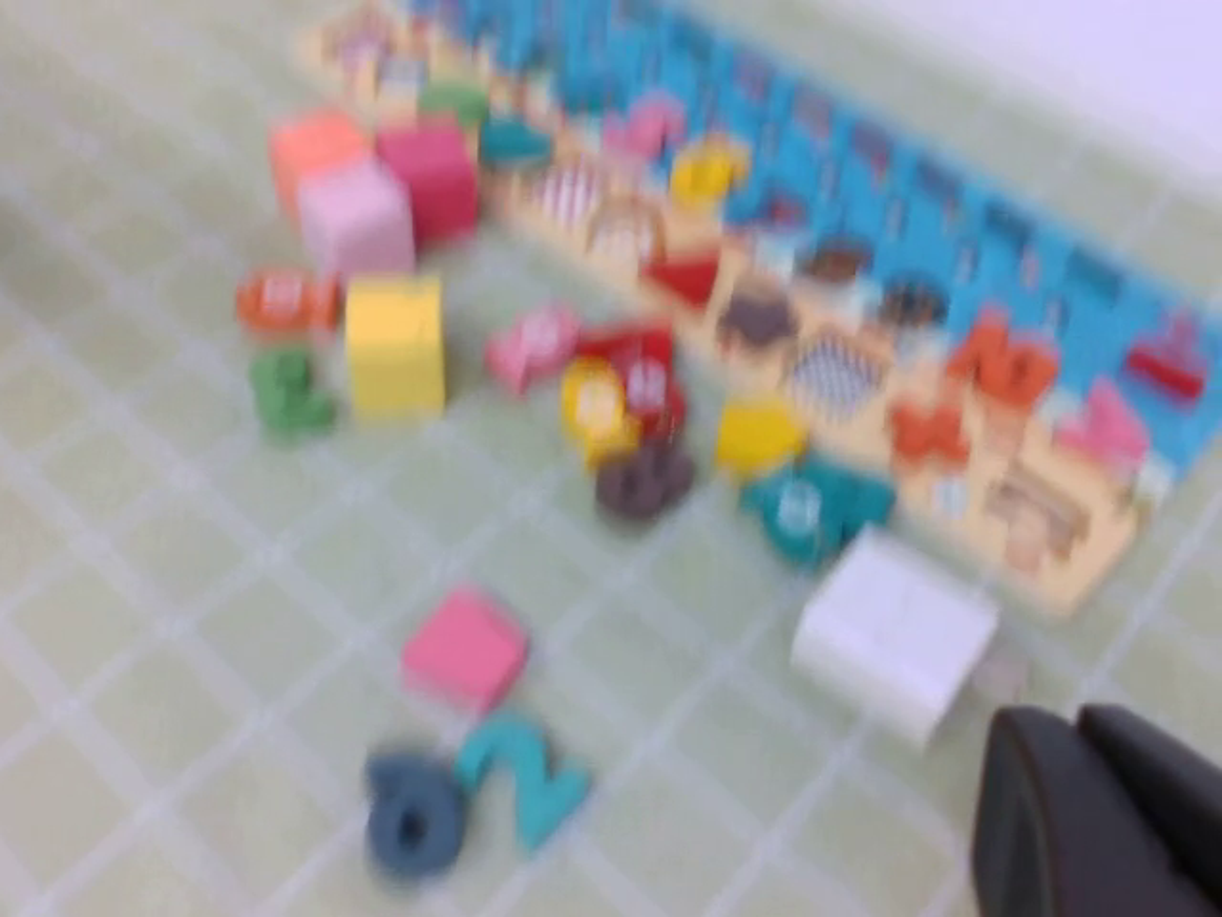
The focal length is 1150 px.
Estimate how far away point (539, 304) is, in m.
0.488
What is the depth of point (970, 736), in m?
0.377
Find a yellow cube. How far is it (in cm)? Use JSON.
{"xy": [392, 314], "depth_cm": 43.1}
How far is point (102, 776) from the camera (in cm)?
35.4
